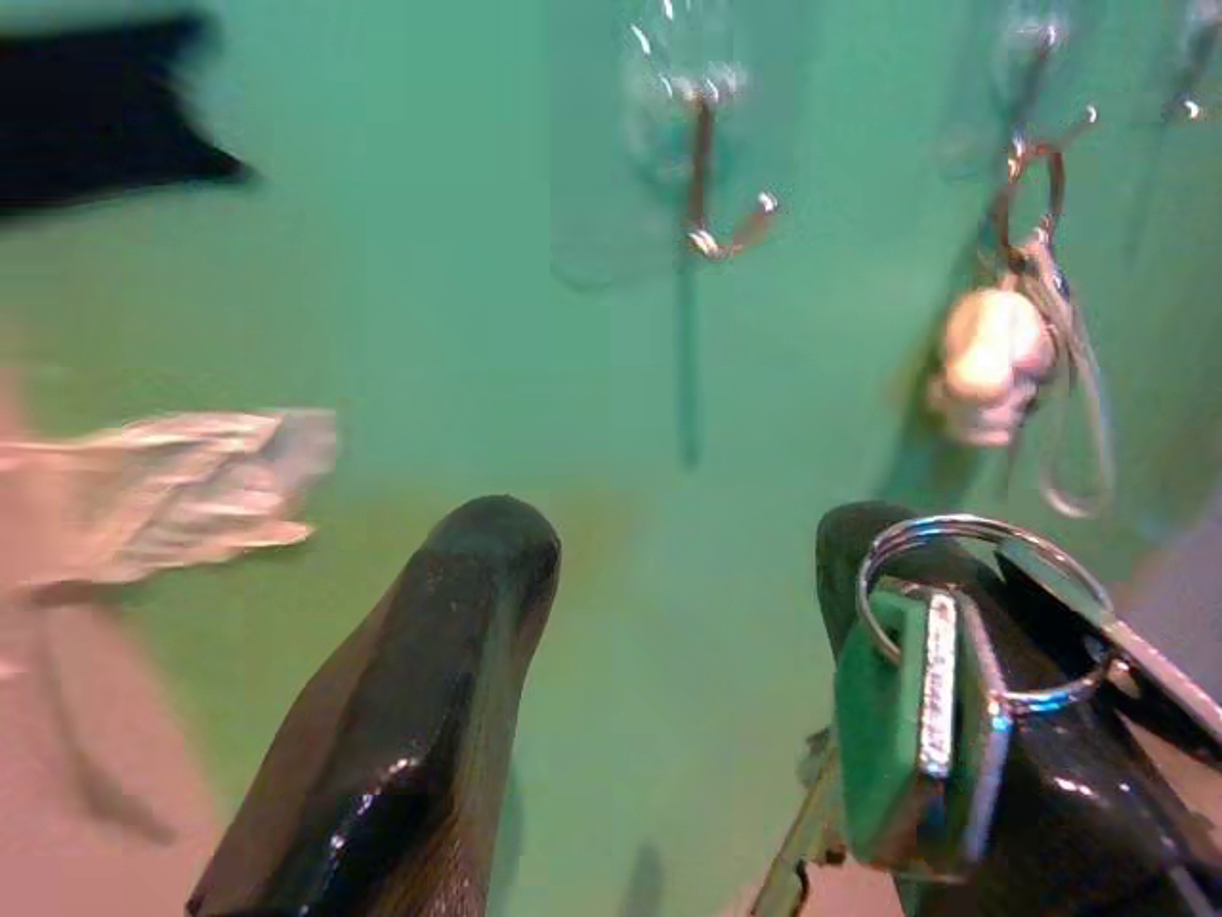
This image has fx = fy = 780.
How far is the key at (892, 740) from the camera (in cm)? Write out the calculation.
Physical span ≈ 2.3 cm
Opposite edges: (887, 871), (898, 596)
Span in pixels = sqrt((898 - 887)^2 + (871 - 596)^2) = 275 px
Depth = focal length * physical span / span in pixels = 780 * 2.3 / 275 = 6.5 cm
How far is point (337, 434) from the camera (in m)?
0.111
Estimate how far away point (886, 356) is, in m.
0.185
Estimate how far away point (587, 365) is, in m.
0.132
